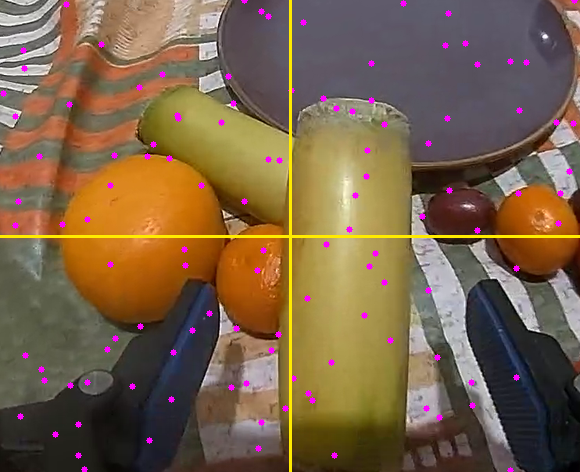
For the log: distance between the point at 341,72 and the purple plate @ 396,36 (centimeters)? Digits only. 4.4
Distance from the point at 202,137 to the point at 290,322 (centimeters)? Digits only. 9.0
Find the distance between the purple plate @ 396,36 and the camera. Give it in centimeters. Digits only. 24.2
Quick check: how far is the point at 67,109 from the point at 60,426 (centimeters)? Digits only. 18.5
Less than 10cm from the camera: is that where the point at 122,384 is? yep
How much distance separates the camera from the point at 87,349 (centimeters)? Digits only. 17.2
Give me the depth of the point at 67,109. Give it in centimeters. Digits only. 21.4
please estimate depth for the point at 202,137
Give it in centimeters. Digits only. 18.5
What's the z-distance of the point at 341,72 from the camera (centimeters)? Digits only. 22.8
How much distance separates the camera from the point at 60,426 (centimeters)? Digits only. 7.1
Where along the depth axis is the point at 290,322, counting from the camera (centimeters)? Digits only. 13.0
